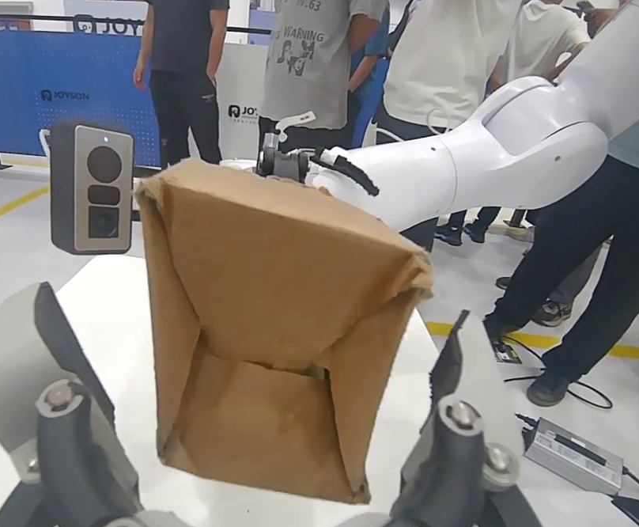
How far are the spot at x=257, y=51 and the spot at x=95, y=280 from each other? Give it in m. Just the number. 2.48
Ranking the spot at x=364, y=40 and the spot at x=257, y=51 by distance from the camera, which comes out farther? spot at x=257, y=51
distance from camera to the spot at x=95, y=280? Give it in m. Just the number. 0.58
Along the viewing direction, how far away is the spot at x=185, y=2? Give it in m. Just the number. 1.74
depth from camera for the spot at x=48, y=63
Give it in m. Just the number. 2.57
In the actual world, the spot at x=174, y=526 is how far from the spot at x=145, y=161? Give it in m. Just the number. 3.30
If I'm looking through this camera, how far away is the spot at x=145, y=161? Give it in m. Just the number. 2.93
